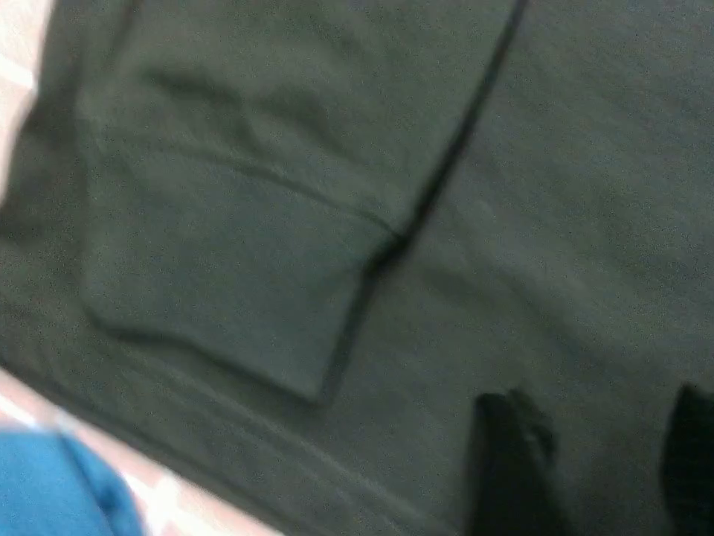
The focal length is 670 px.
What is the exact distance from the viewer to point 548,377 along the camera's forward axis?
0.176 m

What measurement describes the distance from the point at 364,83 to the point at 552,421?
10.1 centimetres

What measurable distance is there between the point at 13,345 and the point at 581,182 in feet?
0.564

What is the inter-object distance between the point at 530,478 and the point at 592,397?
0.093m

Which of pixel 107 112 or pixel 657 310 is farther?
pixel 107 112

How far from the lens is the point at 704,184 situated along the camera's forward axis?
169 mm

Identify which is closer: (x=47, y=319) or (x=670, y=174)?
(x=670, y=174)

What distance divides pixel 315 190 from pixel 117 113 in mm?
64

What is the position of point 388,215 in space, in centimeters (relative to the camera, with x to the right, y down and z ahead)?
(0.8, -1.4, 17.8)

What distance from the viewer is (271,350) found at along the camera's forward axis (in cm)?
19.0

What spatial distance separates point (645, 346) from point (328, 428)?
8.6 centimetres

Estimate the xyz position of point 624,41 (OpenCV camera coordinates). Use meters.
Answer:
(0.067, -0.057, 0.173)

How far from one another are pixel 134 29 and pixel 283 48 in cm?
4.6

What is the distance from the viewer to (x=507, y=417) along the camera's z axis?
0.338 feet

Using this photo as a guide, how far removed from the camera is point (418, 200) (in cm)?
17.7

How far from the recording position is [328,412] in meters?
0.188

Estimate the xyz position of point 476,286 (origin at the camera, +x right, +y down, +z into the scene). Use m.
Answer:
(0.032, 0.005, 0.179)

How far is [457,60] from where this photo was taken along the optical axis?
17.6 centimetres

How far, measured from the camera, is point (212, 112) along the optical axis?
0.182m

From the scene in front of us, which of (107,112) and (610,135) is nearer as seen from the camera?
(610,135)

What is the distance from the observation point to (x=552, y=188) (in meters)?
0.175
